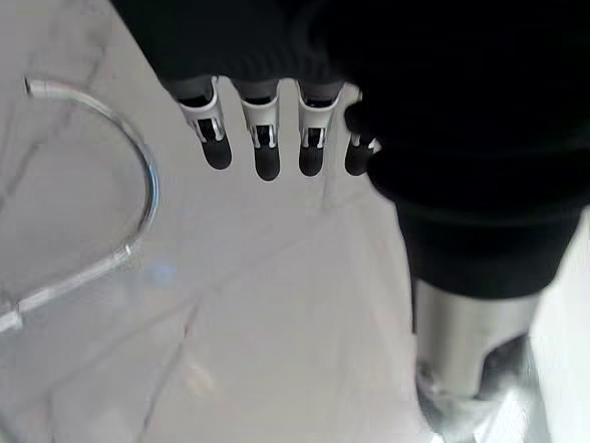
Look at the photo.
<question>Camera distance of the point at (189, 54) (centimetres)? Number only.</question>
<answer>12.8</answer>
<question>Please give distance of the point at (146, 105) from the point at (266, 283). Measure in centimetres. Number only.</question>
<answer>41.6</answer>
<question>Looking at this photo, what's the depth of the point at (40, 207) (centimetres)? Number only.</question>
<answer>49.3</answer>
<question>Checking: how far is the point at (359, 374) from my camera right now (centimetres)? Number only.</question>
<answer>83.5</answer>
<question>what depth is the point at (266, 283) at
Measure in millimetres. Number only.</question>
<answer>693</answer>
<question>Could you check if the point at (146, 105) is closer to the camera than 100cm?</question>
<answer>Yep</answer>
